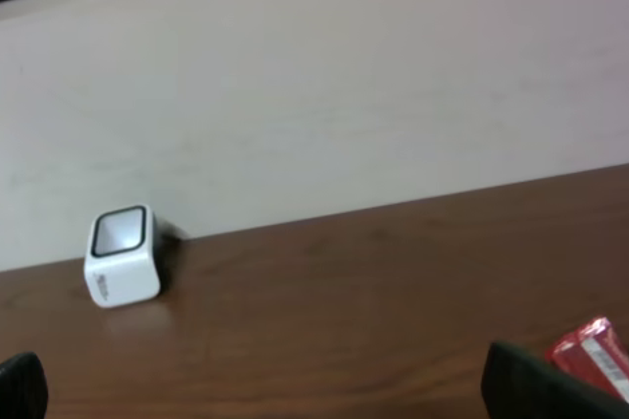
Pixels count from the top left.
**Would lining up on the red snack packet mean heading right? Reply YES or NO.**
YES

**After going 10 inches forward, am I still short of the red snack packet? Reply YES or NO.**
NO

